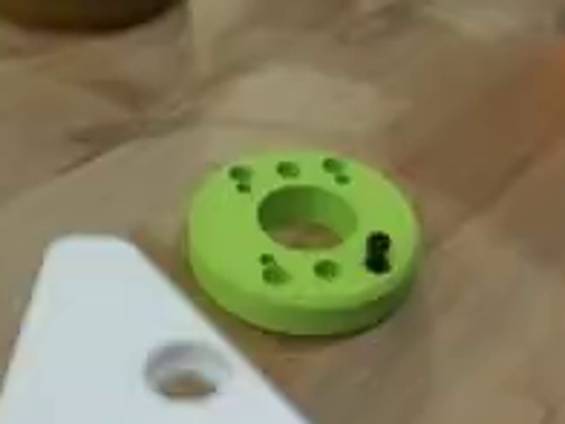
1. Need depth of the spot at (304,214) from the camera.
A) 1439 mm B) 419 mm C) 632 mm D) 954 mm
B
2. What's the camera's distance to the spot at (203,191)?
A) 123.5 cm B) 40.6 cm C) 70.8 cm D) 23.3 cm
B
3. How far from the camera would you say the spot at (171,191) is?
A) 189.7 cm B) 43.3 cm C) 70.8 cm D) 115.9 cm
B
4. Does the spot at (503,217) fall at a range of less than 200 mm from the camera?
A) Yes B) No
B
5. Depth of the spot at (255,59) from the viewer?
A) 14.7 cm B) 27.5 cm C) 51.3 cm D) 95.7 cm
C
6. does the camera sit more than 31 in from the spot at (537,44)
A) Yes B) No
B
